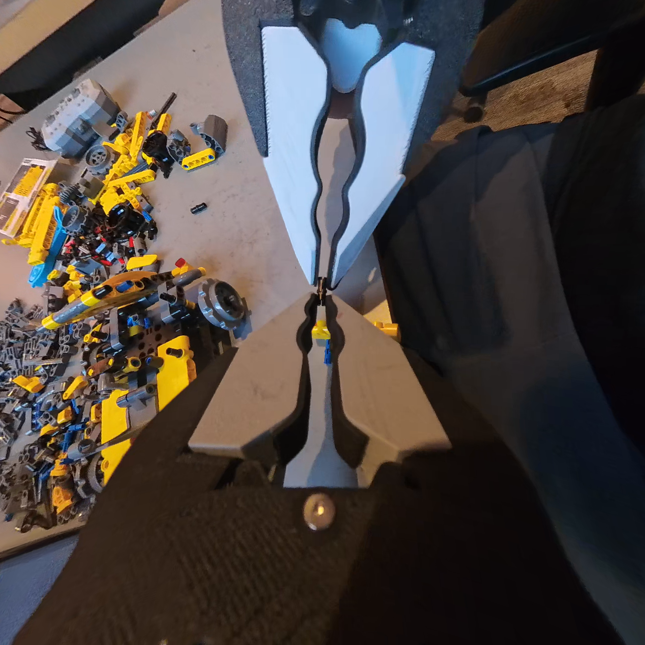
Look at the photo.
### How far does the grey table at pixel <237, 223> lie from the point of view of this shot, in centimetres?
~24.2cm

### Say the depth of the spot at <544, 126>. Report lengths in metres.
~0.263m

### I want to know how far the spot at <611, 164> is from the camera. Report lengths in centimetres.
~18.7cm

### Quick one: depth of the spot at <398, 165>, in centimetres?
~11.7cm

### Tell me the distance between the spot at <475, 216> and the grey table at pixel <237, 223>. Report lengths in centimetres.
~22.0cm

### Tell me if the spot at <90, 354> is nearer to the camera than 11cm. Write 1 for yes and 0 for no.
0

